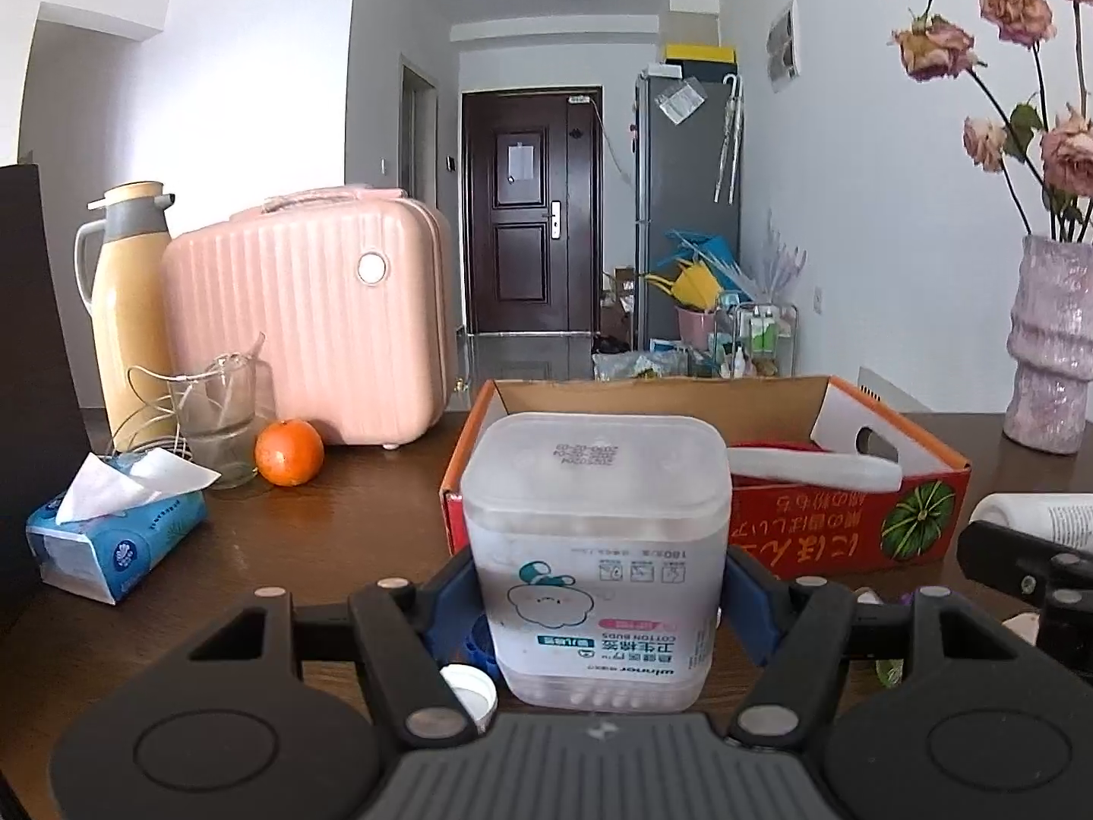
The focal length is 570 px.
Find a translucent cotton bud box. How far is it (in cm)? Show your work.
Location: (597, 565)
Opposite edges: (473, 559), (724, 566)
Size in the image = sqrt((724 - 473)^2 + (566 - 559)^2) = 251 px
True size ≈ 5.7 cm
Distance = focal length * true size / size in the image = 570 * 5.7 / 251 = 12.9 cm
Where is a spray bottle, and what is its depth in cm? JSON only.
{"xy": [1056, 520], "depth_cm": 13.9}
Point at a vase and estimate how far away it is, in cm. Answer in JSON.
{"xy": [1060, 343], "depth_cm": 47.0}
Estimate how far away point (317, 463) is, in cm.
46.0
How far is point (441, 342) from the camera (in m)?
0.534
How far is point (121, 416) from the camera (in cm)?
48.8
